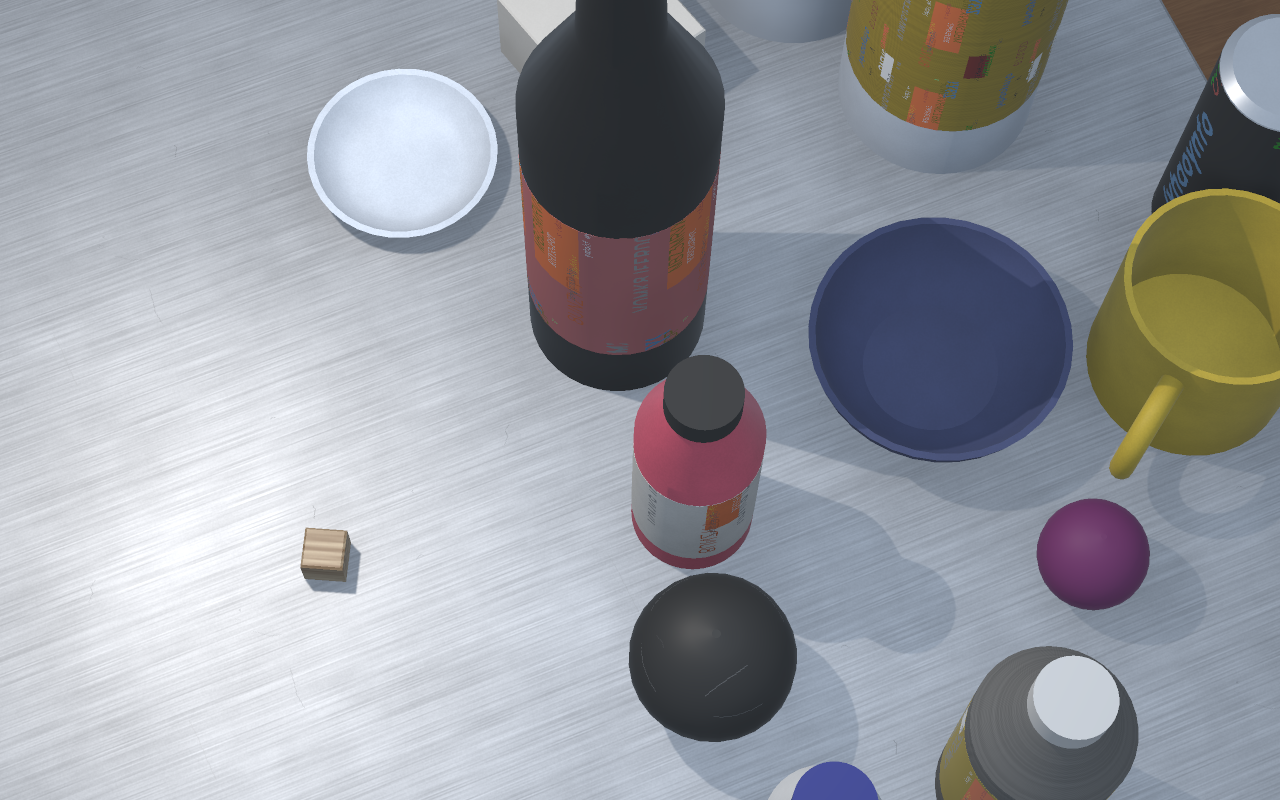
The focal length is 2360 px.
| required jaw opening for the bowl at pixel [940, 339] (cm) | 10.7 |
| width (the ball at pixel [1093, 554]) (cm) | 4.4 |
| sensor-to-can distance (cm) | 93.0 |
